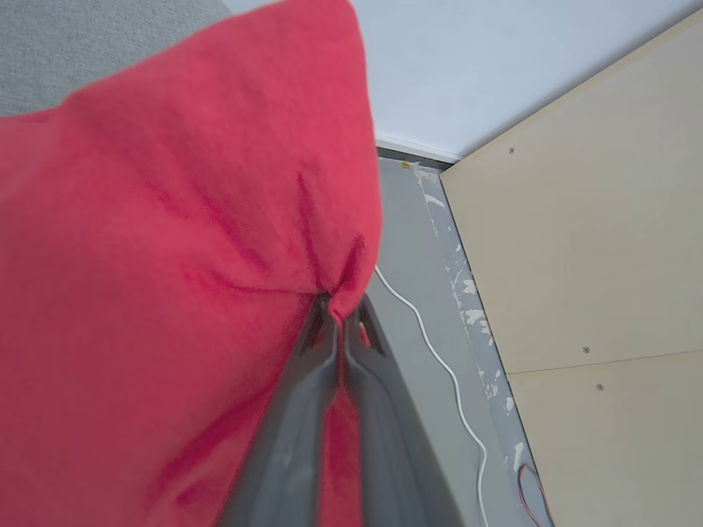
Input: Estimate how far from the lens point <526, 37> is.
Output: I'd say 61.2 cm.
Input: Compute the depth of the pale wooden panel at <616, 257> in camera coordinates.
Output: About 72.5 cm from the camera.
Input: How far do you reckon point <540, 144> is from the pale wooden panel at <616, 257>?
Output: Approximately 30.0 cm.
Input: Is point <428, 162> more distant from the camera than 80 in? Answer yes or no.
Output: no
